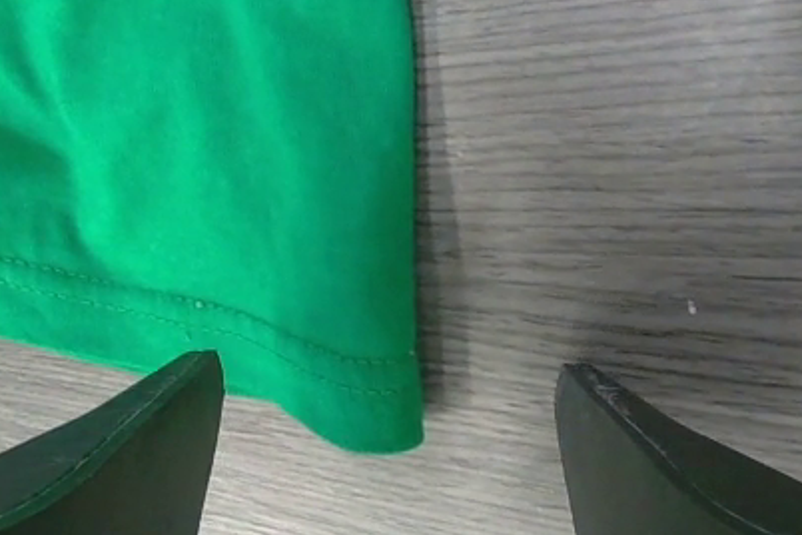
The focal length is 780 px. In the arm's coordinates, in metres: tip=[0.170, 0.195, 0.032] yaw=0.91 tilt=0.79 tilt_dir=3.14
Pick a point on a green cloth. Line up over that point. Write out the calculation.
Green cloth: pixel (106, 52)
Spot straight below the gripper: (402, 374)
Error right in the image ~ -0.067 m
Error up in the image ~ 0.060 m
Image right, in the arm's axes = (cos(yaw), sin(yaw)) = (cos(0.91), sin(0.91)) = (0.614, 0.790)
Image up, in the arm's axes = (-sin(yaw), cos(yaw)) = (-0.790, 0.614)
Move = error right * image right + error up * image up = -0.067 * (0.614, 0.790) + 0.060 * (-0.790, 0.614) = (-0.089, -0.016) m
Target = tip + move = (0.170, 0.195) + (-0.089, -0.016) = (0.081, 0.179) m
Length of the move = sqrt((-0.089)**2 + (-0.016)**2) = 0.090 m
Lined up already (within 0.02 m)? 0.090 >= 0.02, so no
